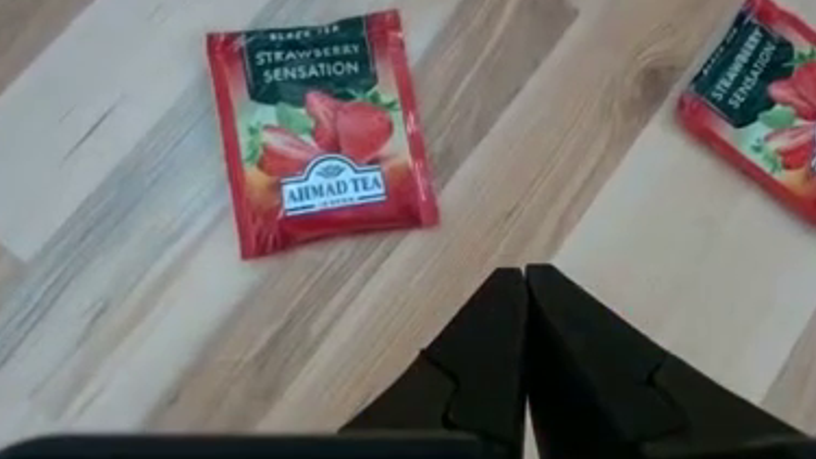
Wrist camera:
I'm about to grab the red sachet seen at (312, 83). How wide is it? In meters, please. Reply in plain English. The red sachet seen at (312, 83) has a width of 0.063 m.
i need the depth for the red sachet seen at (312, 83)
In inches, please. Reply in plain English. The camera is separated from the red sachet seen at (312, 83) by 9.1 in.
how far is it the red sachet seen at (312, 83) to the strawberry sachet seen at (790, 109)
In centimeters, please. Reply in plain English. A string stretched from the red sachet seen at (312, 83) to the strawberry sachet seen at (790, 109) would measure 17.2 cm.
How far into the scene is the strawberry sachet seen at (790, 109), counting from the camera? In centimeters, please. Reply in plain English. The strawberry sachet seen at (790, 109) lies at roughly 25.7 cm from the camera.
